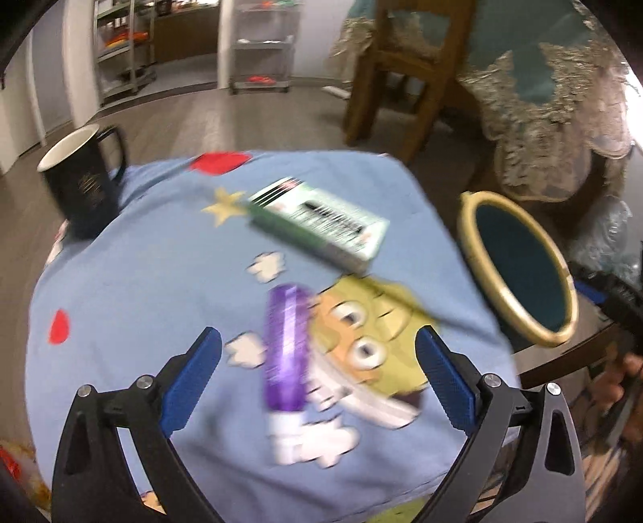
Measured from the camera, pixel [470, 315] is 0.210 meters away.
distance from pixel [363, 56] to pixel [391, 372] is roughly 0.956 meters
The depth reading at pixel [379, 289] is 0.223 meters.
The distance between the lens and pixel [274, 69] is 1.159 meters.
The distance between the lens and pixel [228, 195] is 0.258 meters.
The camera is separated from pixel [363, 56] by 0.646 meters.
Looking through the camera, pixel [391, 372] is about 0.178 meters away.
